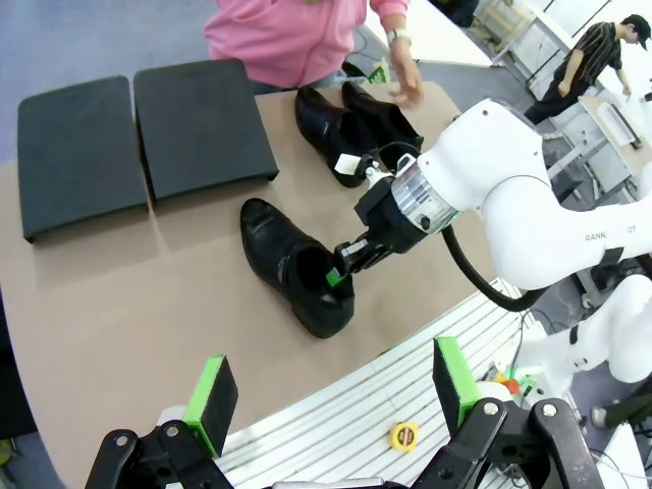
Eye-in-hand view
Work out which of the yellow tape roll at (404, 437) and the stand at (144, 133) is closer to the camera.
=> The stand
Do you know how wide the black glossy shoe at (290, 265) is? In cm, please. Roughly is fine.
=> 10 cm
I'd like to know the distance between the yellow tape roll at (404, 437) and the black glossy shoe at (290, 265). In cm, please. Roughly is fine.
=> 44 cm
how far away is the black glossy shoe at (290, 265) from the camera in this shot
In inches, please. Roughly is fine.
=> 21 in
